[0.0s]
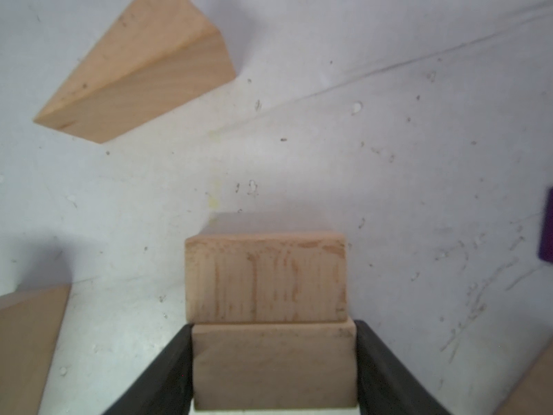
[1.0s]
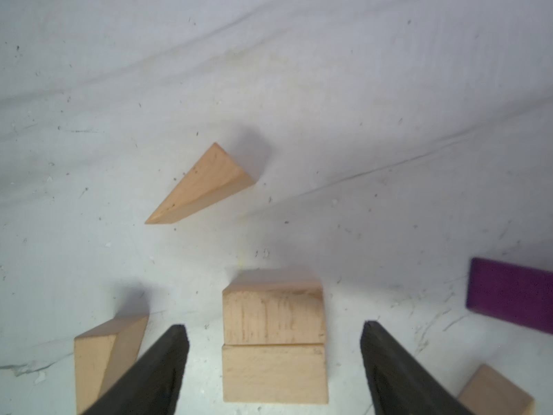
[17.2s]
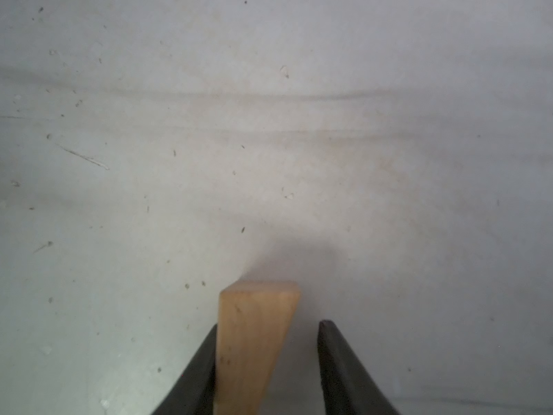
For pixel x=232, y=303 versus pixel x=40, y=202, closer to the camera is pixel x=232, y=303.
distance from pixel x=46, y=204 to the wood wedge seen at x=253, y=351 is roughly 116 mm
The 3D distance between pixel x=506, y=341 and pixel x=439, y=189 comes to 64 mm.
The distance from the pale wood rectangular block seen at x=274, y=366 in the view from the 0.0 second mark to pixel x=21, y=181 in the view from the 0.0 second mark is 131 mm.
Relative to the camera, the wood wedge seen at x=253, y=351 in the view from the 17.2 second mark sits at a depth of 71 mm.
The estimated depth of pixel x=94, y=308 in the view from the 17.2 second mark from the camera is 100 mm.
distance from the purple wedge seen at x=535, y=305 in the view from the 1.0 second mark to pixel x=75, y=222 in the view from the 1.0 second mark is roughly 290 mm
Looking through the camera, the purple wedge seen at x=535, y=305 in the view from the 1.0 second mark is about 126 mm away.
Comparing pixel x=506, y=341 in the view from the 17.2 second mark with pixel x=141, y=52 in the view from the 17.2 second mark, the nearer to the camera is pixel x=506, y=341 in the view from the 17.2 second mark.
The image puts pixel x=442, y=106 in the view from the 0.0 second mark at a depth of 98 mm.
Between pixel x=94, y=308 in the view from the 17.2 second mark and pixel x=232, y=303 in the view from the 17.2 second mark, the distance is 73 mm.
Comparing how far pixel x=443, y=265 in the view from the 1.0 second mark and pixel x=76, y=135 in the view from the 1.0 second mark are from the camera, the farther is pixel x=76, y=135 in the view from the 1.0 second mark.
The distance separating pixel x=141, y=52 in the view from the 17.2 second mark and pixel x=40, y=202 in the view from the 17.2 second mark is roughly 87 mm.
